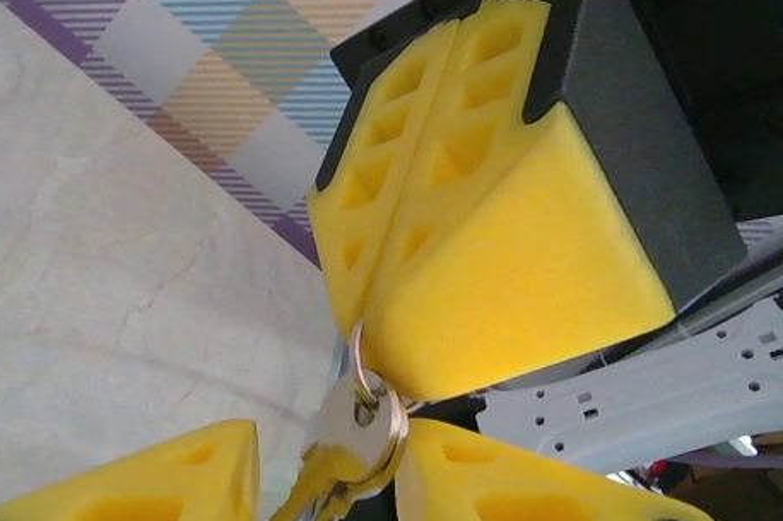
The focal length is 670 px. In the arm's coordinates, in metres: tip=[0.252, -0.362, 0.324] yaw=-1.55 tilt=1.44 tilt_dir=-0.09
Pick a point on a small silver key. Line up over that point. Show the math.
Small silver key: at (353, 455)
Spot straight below the gripper: (327, 454)
Offset right in the image ≈ -0.003 m
Offset up in the image ≈ -0.006 m
Image right, in the arm's axes = (cos(yaw), sin(yaw)) = (cos(-1.55), sin(-1.55)) = (0.021, -1.000)
Image up, in the arm's axes = (-sin(yaw), cos(yaw)) = (1.000, 0.021)
Move = offset right × image right + offset up × image up = -0.003 × (0.021, -1.000) + (-0.006) × (1.000, 0.021) = (-0.006, 0.003) m
Goal = tip + move = (0.252, -0.362) + (-0.006, 0.003) = (0.246, -0.359) m
Length of the move = √((-0.006)² + 0.003²) = 0.007 m
Lined up to begin with (within 0.02 m)? 0.007 < 0.02, so yes
